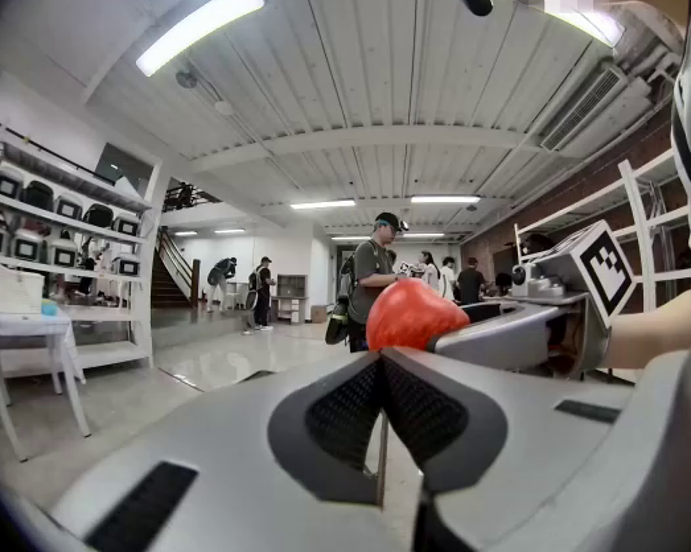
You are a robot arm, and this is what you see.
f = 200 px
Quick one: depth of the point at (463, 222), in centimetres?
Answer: about 418.3 cm
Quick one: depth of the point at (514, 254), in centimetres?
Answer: about 261.9 cm
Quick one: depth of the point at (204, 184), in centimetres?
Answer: about 287.9 cm
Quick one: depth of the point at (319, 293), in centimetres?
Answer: about 508.7 cm
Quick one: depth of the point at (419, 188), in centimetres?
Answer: about 330.0 cm
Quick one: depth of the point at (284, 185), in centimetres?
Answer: about 347.6 cm
